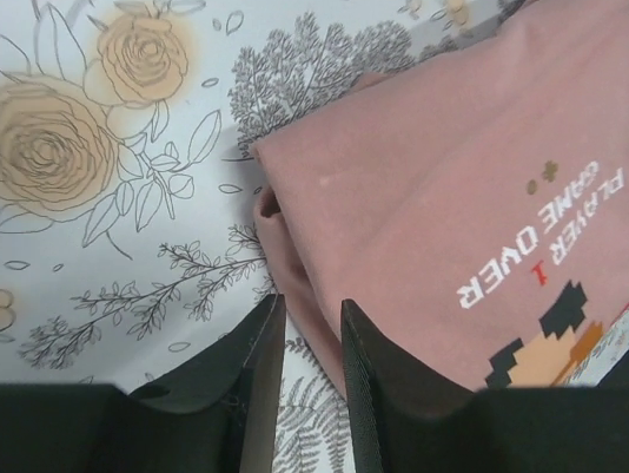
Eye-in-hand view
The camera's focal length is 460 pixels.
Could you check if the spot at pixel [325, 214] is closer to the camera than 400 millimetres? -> Yes
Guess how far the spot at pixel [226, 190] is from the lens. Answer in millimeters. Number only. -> 170
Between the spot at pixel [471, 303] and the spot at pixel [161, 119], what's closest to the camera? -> spot at pixel [161, 119]
